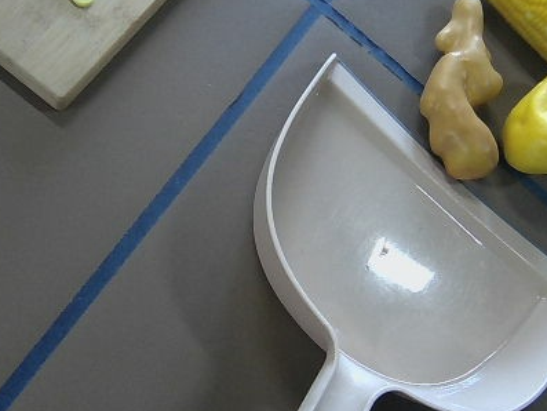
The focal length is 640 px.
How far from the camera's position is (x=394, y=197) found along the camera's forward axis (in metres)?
0.432

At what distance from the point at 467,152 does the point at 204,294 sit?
0.652 ft

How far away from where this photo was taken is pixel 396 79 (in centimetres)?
45.5

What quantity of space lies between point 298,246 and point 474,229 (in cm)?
12.9

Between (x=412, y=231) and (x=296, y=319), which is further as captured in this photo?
(x=412, y=231)

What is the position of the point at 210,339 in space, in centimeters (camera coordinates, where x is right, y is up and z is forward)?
(-3.7, -7.8, 36.8)

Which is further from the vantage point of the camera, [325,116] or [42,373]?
[325,116]

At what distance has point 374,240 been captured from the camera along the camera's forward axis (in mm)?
419

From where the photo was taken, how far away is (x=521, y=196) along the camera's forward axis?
1.538ft

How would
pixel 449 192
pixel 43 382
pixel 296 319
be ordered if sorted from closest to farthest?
pixel 43 382 < pixel 296 319 < pixel 449 192

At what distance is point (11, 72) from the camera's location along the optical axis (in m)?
0.361

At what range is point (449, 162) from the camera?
1.447ft

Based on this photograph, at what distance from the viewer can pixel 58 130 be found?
36.6 centimetres

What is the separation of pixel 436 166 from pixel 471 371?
0.137m

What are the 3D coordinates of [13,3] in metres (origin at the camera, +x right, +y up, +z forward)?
(-0.150, 0.117, 0.362)

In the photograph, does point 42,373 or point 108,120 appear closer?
point 42,373

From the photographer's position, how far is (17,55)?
35.7 cm

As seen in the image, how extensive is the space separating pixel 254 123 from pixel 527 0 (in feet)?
0.720

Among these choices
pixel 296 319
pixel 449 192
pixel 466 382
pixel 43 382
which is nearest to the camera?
pixel 43 382

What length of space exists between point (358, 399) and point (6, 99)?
255 mm

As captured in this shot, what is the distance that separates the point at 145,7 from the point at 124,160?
0.096 meters

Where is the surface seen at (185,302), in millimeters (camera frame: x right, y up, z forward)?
(-51, -56, 368)

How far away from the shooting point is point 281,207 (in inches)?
15.82
